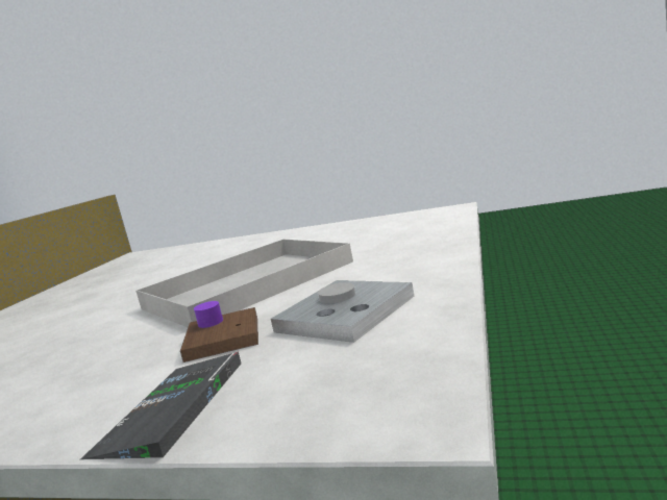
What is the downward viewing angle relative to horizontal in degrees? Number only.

13

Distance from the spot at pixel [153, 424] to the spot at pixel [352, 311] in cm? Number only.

22.1

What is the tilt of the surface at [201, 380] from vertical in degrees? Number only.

80

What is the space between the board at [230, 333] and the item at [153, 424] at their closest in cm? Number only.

1.2

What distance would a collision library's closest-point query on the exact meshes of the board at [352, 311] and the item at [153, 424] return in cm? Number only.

6.9

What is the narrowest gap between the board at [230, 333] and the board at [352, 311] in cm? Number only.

1.7

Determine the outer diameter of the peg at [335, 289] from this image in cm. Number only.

4.3

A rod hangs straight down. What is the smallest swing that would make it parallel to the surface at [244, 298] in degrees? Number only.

0

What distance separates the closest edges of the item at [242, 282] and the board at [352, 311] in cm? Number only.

8.8

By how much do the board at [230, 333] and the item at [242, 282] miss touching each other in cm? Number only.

1.1

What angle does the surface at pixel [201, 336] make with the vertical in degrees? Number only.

90

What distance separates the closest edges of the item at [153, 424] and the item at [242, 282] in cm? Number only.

11.0

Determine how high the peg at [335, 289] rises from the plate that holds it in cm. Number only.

0.9

